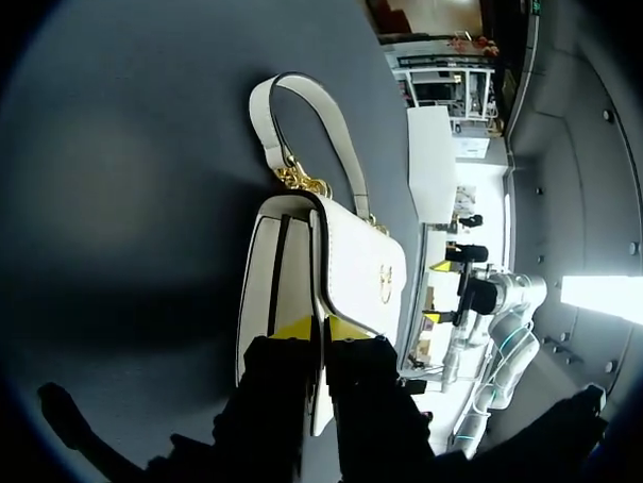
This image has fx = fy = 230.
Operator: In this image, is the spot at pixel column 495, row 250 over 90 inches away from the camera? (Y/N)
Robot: Y
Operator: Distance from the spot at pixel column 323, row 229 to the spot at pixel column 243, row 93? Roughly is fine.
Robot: 4 inches
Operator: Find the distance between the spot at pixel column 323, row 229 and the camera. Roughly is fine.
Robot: 4 inches
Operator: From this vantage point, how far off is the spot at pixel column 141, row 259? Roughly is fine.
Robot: 3 inches
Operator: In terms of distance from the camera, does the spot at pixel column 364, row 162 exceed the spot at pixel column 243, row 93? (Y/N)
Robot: Y
